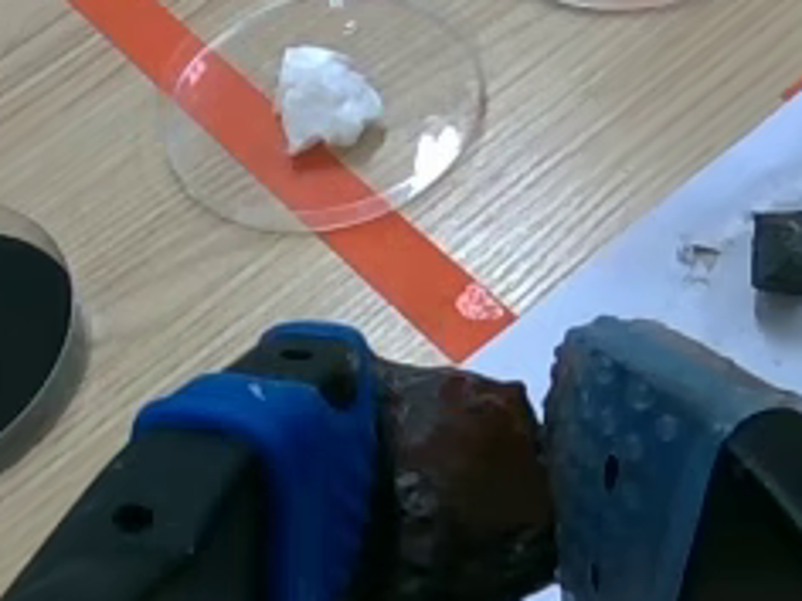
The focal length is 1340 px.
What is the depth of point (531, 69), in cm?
37.5
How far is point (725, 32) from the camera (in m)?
0.37
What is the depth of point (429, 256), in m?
0.35
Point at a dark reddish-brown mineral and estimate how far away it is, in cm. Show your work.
Pixel: (460, 527)
Edge pixels: (370, 521), (554, 555)
Size in the image = √((554 − 370)² + (555 − 521)²) = 187 px
Physical size ≈ 2.2 cm
Depth = focal length × physical size ÷ size in the image = 1340 × 2.2 ÷ 187 = 15.8 cm
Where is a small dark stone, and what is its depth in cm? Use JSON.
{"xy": [800, 249], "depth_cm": 30.7}
